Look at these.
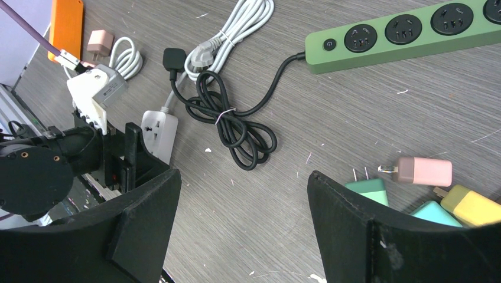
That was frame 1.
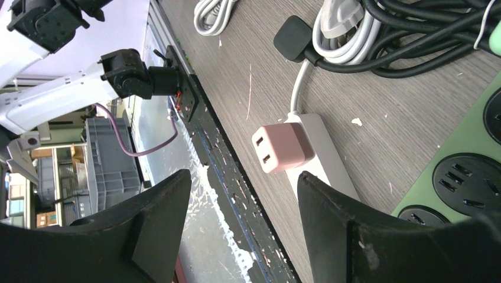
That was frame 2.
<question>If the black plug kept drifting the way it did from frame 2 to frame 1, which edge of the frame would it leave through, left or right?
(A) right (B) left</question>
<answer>(B)</answer>
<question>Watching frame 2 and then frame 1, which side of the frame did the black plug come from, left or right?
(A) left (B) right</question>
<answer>(B)</answer>
